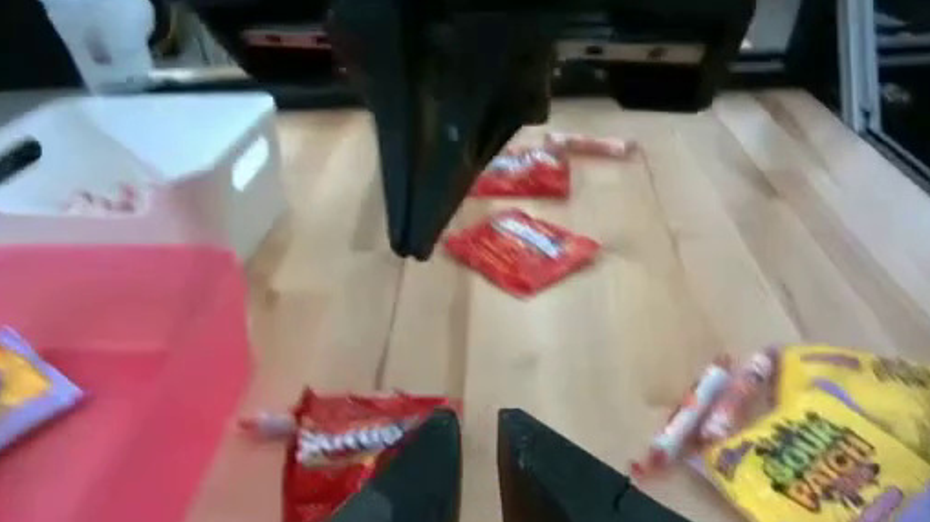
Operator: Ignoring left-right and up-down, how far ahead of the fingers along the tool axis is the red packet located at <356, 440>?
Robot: 13.5 centimeters
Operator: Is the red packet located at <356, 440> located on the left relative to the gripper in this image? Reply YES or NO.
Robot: YES
